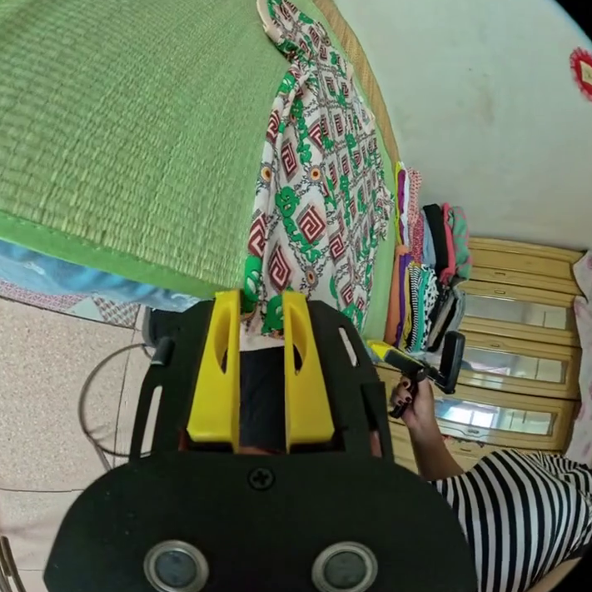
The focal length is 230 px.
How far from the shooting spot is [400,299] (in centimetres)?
113.1

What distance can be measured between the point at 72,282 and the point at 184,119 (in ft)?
0.611

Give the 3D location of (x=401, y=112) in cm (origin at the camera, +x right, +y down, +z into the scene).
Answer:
(64.4, -104.2, 104.1)

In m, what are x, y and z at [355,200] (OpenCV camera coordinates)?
(0.155, -0.239, 0.557)

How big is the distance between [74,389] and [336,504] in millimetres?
958

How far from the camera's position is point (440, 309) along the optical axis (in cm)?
150.3

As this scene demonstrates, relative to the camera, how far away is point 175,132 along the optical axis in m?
0.160

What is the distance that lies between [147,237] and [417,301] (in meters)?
1.214

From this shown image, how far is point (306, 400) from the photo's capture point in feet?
0.236

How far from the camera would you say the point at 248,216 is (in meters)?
0.241

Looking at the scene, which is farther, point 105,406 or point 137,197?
point 105,406

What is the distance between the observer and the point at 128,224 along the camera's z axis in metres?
0.139

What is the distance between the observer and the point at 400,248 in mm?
1195

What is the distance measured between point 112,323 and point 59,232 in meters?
0.773

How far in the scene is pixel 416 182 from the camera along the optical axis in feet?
4.053

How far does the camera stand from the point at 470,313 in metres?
1.805

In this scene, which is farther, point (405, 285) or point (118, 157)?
point (405, 285)

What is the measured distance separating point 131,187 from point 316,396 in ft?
0.608

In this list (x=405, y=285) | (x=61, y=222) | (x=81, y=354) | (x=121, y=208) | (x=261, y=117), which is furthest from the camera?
(x=405, y=285)

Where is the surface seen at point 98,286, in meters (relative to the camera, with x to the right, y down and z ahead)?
(-0.180, -0.010, 0.165)

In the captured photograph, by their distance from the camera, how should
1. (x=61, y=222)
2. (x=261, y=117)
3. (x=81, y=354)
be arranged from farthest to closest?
(x=81, y=354) > (x=261, y=117) > (x=61, y=222)

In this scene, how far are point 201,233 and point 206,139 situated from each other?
0.099 meters

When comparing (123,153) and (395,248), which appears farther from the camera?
(395,248)
